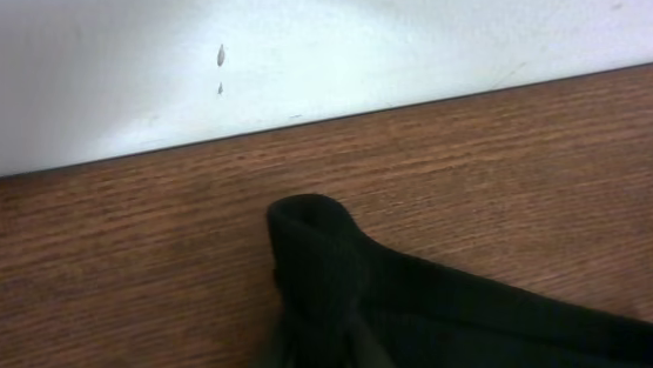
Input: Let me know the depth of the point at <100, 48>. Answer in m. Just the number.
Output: 0.082
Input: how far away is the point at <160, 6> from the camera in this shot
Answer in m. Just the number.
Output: 0.076
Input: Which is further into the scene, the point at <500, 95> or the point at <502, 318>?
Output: point at <500, 95>
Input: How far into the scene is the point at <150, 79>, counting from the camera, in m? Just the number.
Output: 0.094
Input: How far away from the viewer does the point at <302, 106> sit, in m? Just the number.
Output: 0.121
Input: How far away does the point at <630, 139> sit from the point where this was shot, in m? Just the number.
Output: 0.132
